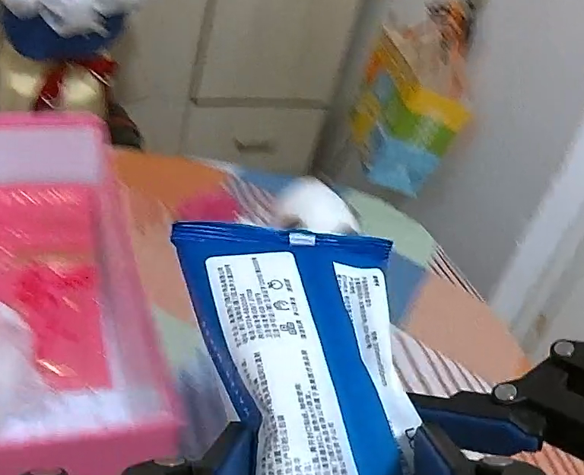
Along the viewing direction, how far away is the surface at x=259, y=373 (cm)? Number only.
15.1

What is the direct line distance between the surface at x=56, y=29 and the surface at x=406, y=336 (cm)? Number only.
60.9

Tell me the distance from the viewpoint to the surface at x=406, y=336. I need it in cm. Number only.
48.0

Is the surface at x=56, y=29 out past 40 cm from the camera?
yes

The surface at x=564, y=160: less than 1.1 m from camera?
yes

